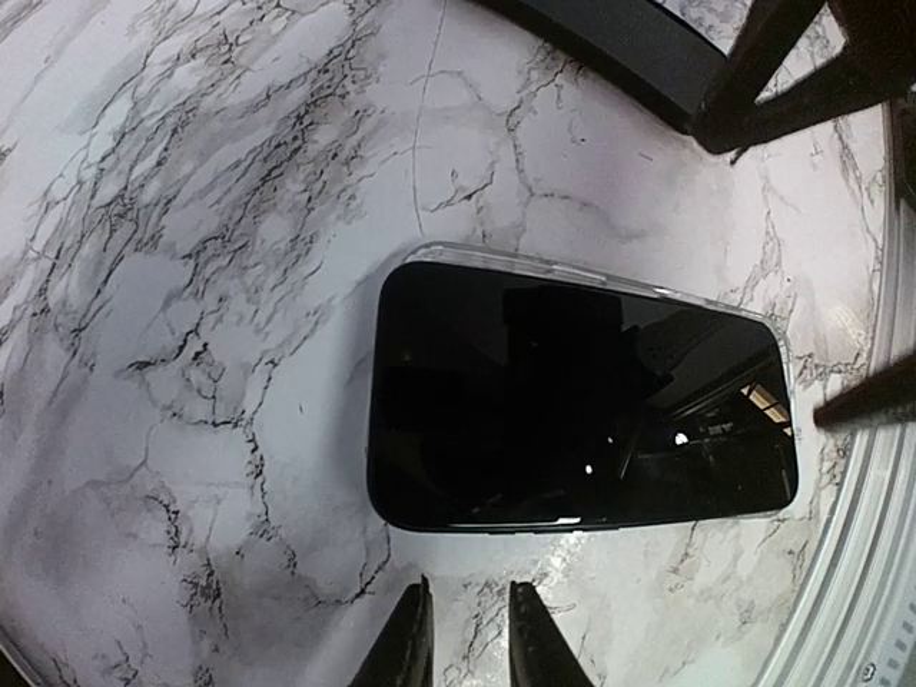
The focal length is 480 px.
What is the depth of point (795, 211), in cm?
19.2
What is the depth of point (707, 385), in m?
0.145
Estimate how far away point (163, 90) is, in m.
0.151
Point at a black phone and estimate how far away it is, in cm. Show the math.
Position in the image: (541, 404)
Endpoints: (580, 529), (589, 287)
Size in the image = √((589 - 580)² + (529 - 287)²) = 242 px
Actual size ≈ 7.2 cm
Depth = focal length × actual size / size in the image = 480 × 7.2 / 242 = 14.3 cm
